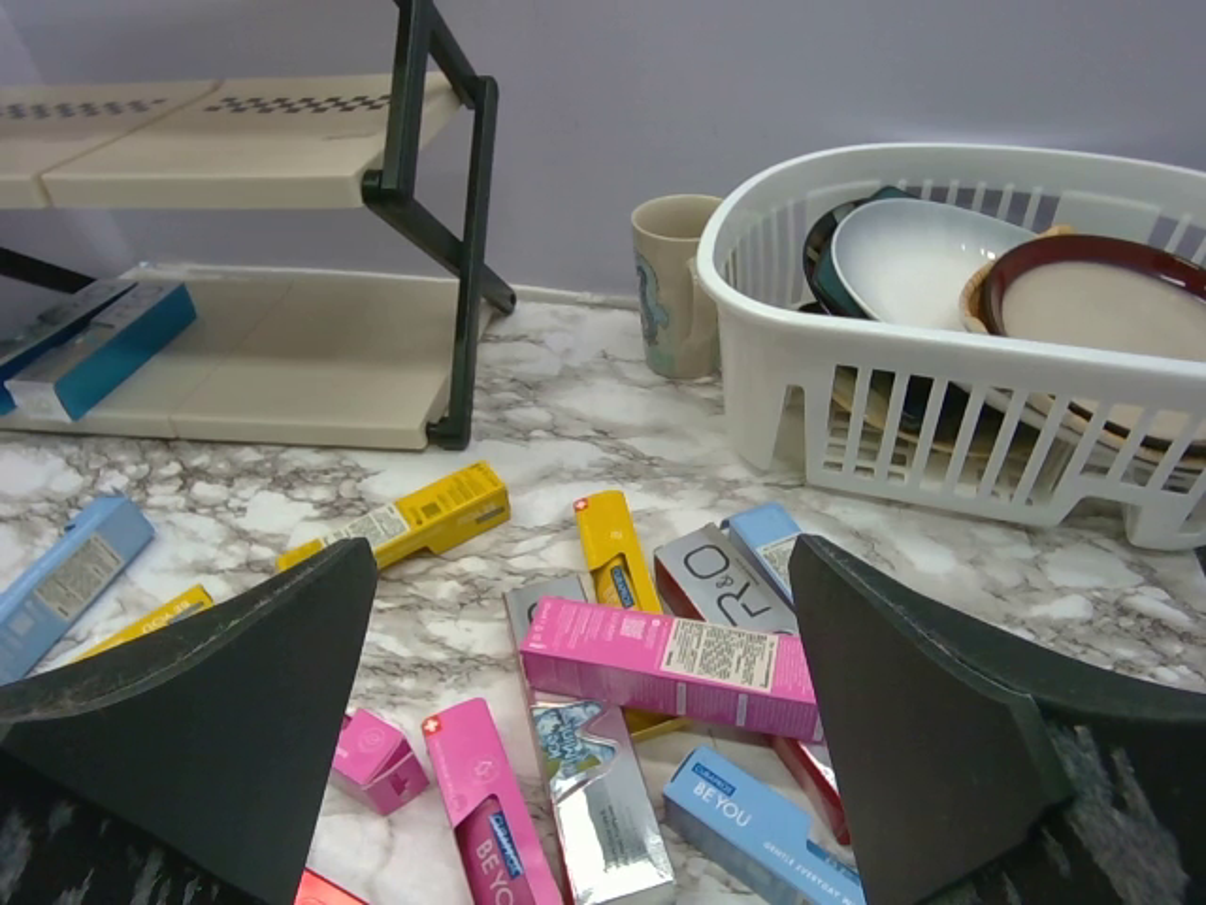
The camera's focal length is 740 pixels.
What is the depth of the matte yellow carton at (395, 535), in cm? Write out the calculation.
Real span ~ 3.8 cm
Edge pixels: (383, 507), (405, 555)
Apparent span = sqrt((405 - 383)**2 + (555 - 507)**2) = 53 px
Distance = focal length * real span / apparent span = 740 * 3.8 / 53 = 53.1 cm
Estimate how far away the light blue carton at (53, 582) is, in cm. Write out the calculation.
Real span ~ 4.4 cm
Edge pixels: (34, 564), (84, 610)
Apparent span = sqrt((84 - 34)**2 + (610 - 564)**2) = 68 px
Distance = focal length * real span / apparent span = 740 * 4.4 / 68 = 47.9 cm
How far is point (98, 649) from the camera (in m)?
0.481
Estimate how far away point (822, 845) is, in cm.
35.6
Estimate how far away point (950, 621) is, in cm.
9.6
